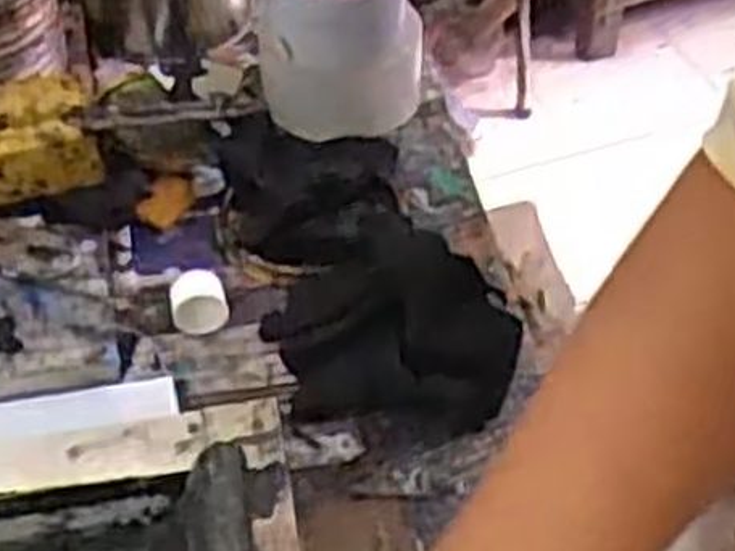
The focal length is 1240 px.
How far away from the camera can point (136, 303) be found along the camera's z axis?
24.77 inches

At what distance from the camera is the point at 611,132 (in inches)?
82.62

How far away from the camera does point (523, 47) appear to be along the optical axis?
2.221 m

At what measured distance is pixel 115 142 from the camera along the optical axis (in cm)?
67.1

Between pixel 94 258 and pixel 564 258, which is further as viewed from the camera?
pixel 564 258

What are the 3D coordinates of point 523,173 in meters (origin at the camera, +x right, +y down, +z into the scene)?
(0.251, -0.165, 1.998)

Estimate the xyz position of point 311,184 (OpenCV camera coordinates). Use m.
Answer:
(-0.030, -0.049, 0.665)

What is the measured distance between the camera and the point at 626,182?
2088 millimetres

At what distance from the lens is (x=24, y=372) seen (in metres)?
0.584

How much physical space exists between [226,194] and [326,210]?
66mm

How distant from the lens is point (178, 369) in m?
0.599

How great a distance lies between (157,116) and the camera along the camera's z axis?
2.269ft

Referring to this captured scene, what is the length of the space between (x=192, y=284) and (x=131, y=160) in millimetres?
102

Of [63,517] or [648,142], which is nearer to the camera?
[63,517]

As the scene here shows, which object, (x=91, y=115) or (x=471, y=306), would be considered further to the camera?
(x=91, y=115)

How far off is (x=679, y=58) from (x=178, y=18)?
1.646 meters

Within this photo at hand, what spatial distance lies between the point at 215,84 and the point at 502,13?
5.085 ft

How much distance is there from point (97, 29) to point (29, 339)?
25.6 centimetres

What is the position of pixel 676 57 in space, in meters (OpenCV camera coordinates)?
(0.564, -0.399, 2.264)

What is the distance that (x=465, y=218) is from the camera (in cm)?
69.4

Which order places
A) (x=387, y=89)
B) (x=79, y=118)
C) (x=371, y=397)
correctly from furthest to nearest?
(x=387, y=89) > (x=79, y=118) > (x=371, y=397)

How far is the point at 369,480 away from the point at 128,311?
0.508ft

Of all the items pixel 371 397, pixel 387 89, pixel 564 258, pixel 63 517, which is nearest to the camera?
pixel 63 517
